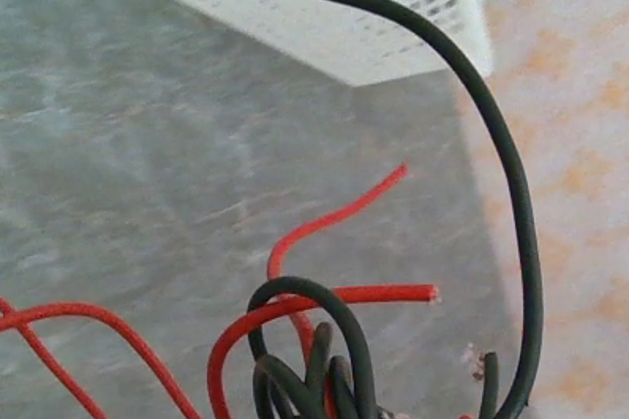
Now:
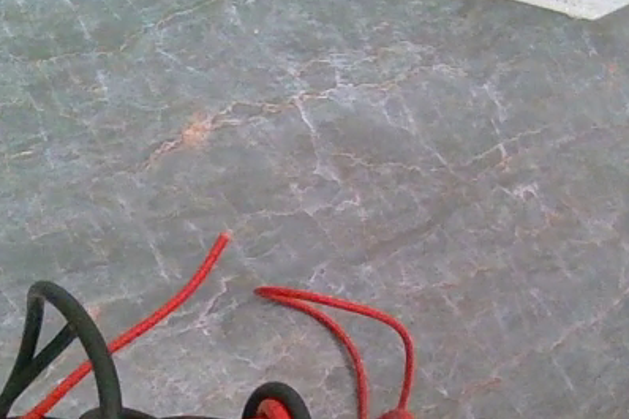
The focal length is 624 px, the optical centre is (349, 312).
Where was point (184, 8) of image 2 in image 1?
out of view
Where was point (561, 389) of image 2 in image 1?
out of view
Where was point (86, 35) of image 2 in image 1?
out of view
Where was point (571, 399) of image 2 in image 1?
out of view
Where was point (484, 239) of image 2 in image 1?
[207, 309]
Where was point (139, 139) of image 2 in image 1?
out of view
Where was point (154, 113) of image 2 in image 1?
out of view
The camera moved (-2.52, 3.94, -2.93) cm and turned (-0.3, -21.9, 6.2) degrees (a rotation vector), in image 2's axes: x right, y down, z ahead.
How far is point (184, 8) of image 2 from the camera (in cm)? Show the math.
Match in image 1: out of view, so can't triangulate
Estimated depth ≈ 30.1 cm
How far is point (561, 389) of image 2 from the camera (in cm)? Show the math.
Match in image 1: out of view, so can't triangulate
Estimated depth ≈ 34.3 cm
